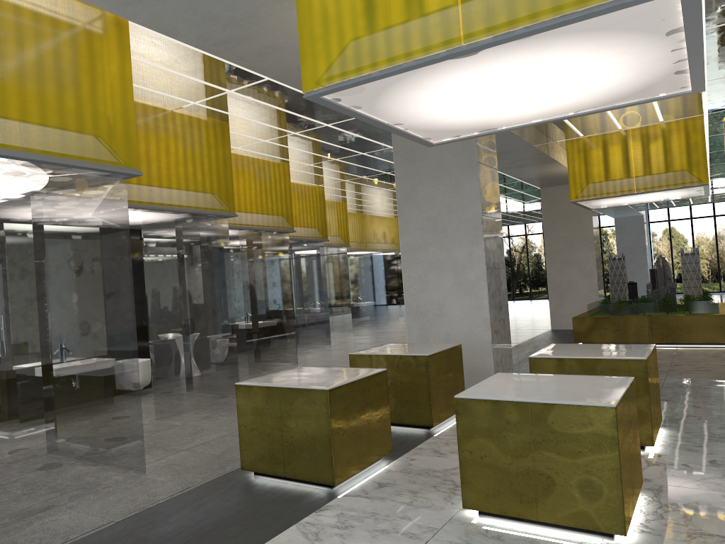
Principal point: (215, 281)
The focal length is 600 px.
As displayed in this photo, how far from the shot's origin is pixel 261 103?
11.9 m

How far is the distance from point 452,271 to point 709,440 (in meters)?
4.86

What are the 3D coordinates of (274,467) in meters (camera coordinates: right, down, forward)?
(0.68, 2.16, 7.03)

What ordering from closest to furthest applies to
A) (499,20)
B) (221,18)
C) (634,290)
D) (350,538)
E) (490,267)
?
(499,20), (350,538), (221,18), (490,267), (634,290)

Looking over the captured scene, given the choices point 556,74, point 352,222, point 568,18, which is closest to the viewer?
point 568,18

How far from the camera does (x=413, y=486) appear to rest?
663 cm

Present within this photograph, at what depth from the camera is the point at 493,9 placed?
4.82 metres

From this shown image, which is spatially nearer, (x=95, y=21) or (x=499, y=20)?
(x=499, y=20)

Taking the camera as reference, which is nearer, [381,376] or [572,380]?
[572,380]

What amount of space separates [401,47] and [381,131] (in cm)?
984

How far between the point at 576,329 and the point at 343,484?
549 inches

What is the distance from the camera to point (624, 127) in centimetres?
1598

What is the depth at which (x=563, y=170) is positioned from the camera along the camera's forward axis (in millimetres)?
19060

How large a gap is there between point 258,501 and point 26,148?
4.58m

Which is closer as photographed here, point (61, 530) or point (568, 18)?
point (568, 18)

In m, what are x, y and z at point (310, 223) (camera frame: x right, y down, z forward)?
(3.40, -2.07, 21.64)

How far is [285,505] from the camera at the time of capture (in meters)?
6.34

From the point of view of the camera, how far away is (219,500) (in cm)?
662

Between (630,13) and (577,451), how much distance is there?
3469mm

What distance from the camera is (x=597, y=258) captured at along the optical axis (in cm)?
2212

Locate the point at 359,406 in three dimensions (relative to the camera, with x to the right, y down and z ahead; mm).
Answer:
(1678, 1465, 7084)

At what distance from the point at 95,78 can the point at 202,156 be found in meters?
5.01

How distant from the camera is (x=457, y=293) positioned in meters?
11.6
